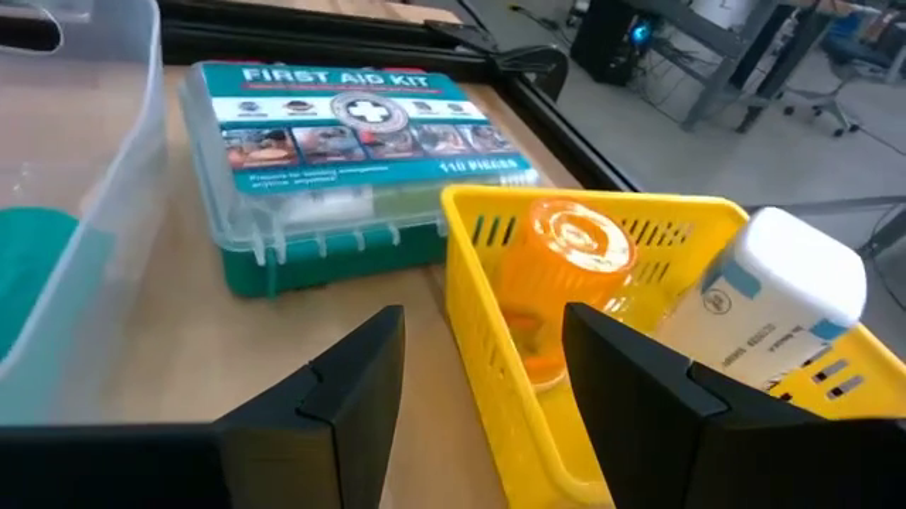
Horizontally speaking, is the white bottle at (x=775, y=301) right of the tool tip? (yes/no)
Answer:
yes
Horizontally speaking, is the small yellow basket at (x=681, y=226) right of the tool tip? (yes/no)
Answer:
yes
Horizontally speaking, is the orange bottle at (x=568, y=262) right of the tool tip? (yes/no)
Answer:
yes
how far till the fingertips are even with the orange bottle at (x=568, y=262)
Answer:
Close to 4.0 cm.
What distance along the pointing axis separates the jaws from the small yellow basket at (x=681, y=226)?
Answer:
Around 11.5 cm to go.
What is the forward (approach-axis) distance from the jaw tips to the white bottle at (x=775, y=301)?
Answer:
About 2.5 cm along the axis.
